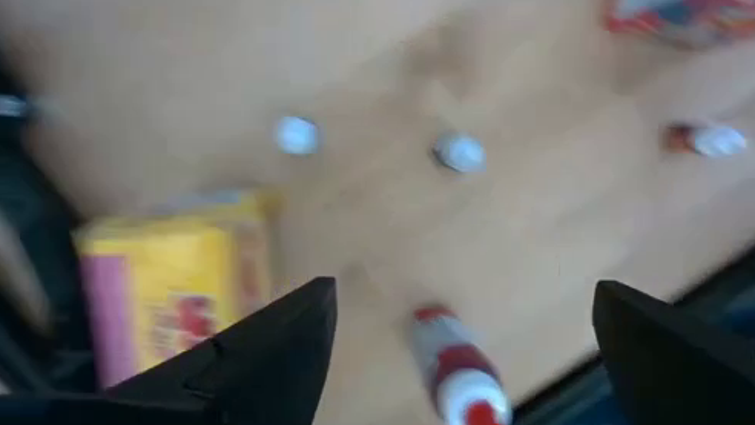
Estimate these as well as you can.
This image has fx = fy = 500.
Is my end effector aligned on the small red-and-white bottle inside 42 millimetres?
Answer:
No.
Is the gripper lined up with the yellow carton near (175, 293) to within 50 millimetres?
Answer:
No.
if the hand moves 160 millimetres straight ahead, does it still fall short of the small red-and-white bottle
Answer:
No.
How far is the yellow carton beyond where the jaws currently end, along the gripper axis?
Answer:
48 millimetres.
